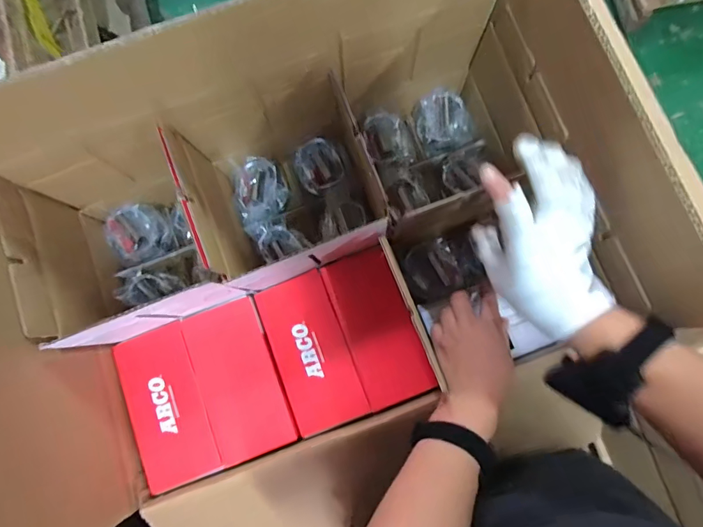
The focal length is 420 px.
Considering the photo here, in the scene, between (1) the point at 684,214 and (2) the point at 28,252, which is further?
(2) the point at 28,252

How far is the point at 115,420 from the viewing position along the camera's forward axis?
46.7 cm

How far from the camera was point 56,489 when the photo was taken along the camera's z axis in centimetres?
36.7

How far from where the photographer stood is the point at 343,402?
18.68 inches

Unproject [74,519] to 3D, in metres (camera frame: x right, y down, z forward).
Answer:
(-0.247, 0.228, 0.378)

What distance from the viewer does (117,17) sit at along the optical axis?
3.847 feet

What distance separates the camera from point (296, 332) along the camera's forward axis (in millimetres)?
495

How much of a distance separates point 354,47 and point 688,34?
1.489 m

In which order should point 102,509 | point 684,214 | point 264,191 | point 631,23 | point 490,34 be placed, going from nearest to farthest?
point 684,214 < point 102,509 < point 490,34 < point 264,191 < point 631,23

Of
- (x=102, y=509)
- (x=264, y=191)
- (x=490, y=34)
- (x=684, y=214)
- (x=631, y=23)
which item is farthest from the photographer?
(x=631, y=23)

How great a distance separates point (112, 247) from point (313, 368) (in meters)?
0.312

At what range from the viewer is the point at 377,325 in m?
0.485

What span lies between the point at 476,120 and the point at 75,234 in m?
0.524

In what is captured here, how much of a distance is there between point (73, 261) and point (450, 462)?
0.452m

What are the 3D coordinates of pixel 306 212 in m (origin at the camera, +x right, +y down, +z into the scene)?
(-0.063, -0.071, 0.584)

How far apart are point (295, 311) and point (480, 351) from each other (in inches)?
8.43

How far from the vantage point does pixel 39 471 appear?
0.356m

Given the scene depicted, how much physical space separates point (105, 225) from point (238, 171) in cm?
18.7

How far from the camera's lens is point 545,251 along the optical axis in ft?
1.126

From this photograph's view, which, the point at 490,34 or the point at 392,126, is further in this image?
the point at 392,126

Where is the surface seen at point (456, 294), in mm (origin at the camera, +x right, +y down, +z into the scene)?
(118, 35, 466)

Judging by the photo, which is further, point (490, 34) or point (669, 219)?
point (490, 34)

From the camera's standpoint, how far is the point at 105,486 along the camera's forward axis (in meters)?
0.422
